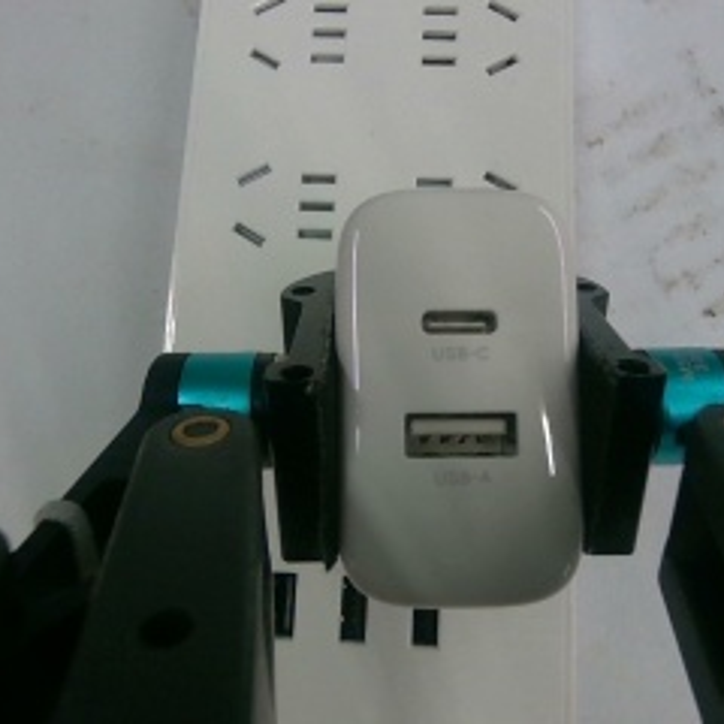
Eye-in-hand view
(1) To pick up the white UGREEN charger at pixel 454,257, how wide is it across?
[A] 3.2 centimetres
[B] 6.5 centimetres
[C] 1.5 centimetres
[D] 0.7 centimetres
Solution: [A]
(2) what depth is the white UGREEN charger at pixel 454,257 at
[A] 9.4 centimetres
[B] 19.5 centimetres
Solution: [A]
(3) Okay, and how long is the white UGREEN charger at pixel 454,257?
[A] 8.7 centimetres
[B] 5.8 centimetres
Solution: [B]
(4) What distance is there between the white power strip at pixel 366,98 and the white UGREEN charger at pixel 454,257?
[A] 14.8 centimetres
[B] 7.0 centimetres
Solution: [B]
